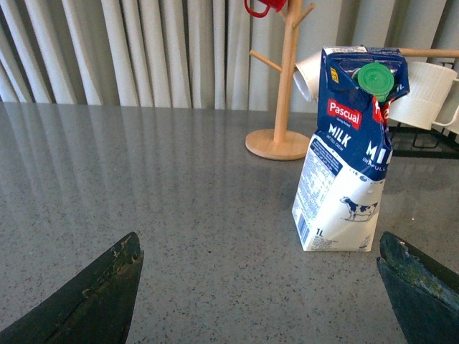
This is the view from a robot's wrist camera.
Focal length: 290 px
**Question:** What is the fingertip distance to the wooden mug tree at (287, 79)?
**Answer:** 410 mm in a straight line.

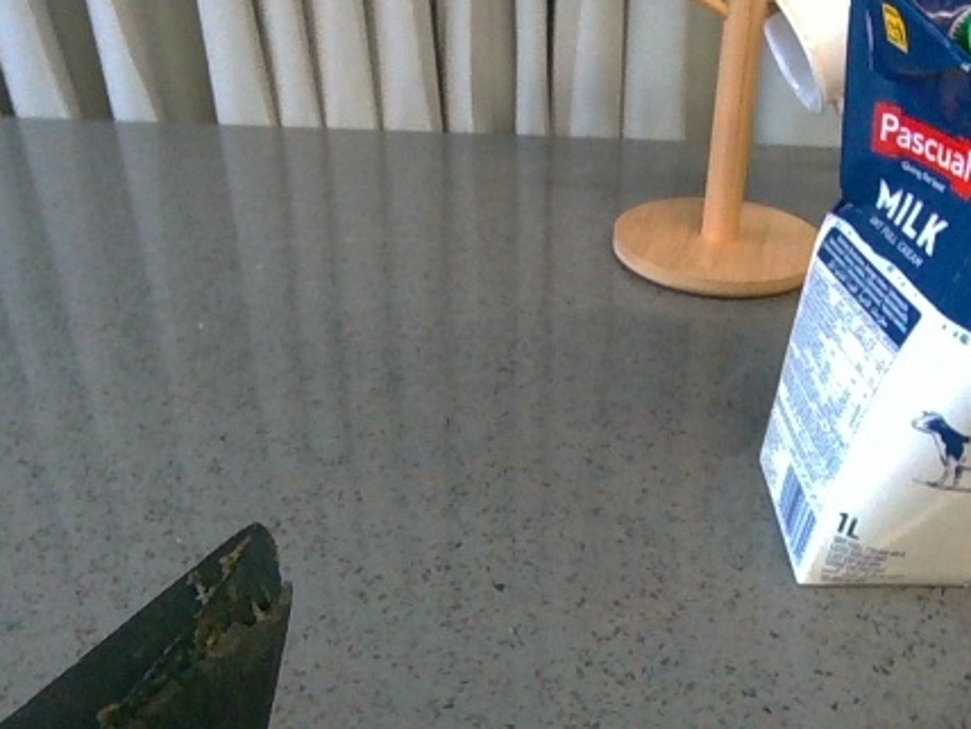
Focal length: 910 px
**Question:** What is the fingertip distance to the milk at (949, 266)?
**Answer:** 178 mm in a straight line.

